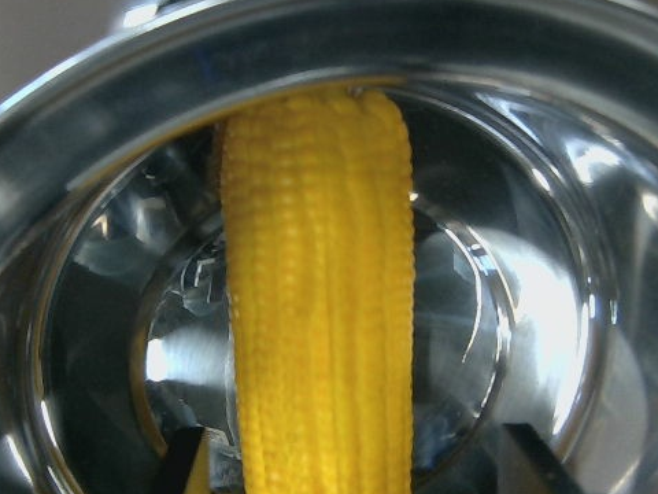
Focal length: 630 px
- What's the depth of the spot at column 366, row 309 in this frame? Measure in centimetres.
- 16.1 cm
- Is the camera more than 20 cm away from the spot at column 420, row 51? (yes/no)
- no
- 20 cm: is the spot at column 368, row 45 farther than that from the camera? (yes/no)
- no
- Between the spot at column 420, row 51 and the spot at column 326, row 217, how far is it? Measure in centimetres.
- 5.1 cm
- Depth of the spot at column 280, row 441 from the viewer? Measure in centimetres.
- 17.1 cm
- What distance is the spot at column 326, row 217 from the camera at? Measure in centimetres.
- 15.2 cm
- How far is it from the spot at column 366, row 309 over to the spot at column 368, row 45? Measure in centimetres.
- 7.1 cm
